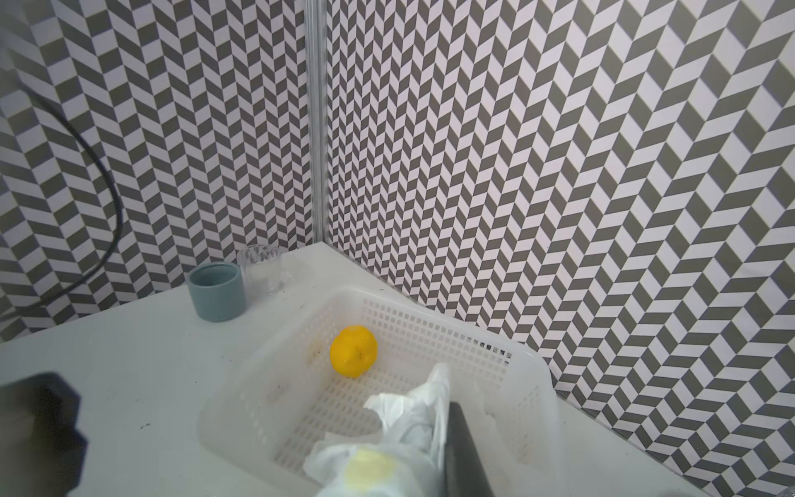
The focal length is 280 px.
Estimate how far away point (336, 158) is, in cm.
65.5
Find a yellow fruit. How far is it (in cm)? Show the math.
Location: (353, 350)
Edge pixels: (337, 336), (370, 367)
Span in the image = sqrt((370 - 337)^2 + (367 - 336)^2) = 45 px
Physical span: about 7.0 cm
Distance = focal length * physical span / span in the image = 280 * 7.0 / 45 = 43.6 cm
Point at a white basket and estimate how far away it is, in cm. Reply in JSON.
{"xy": [495, 357], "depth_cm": 42.3}
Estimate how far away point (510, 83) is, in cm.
39.4
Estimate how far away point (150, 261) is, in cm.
52.5
